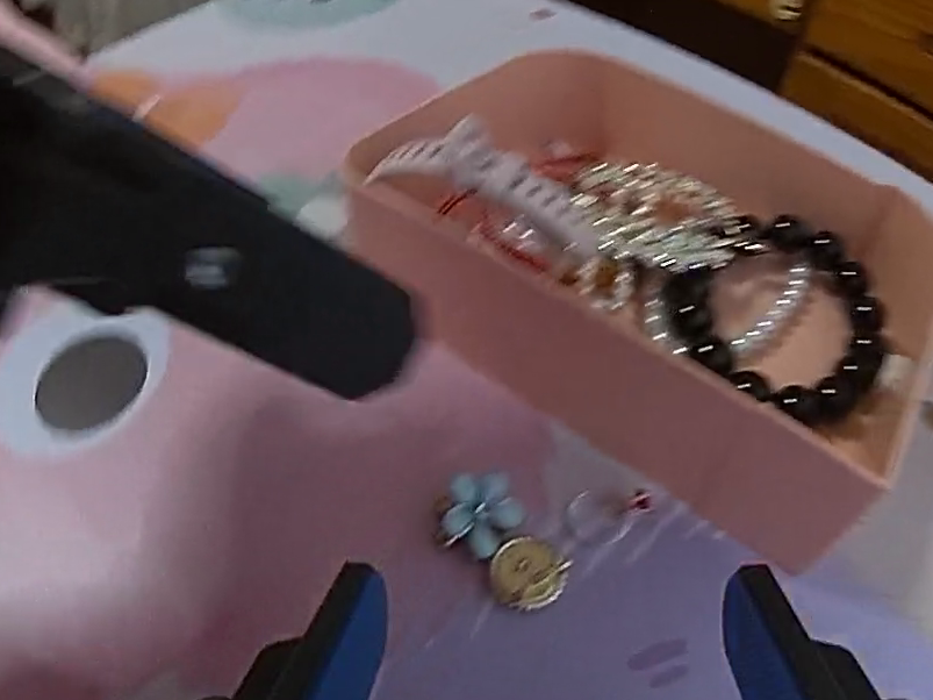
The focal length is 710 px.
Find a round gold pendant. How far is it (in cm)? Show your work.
Location: (523, 575)
Edge pixels: (491, 563), (563, 584)
Span in the image = √((563 − 491)² + (584 − 563)²) = 75 px
Real span ≈ 1.9 cm
Depth = focal length × real span ÷ span in the image = 710 × 1.9 ÷ 75 = 18.0 cm
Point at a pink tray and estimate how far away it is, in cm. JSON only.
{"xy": [781, 485], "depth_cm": 16.6}
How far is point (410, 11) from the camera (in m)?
0.369
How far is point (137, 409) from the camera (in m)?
0.187
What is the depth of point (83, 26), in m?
1.370
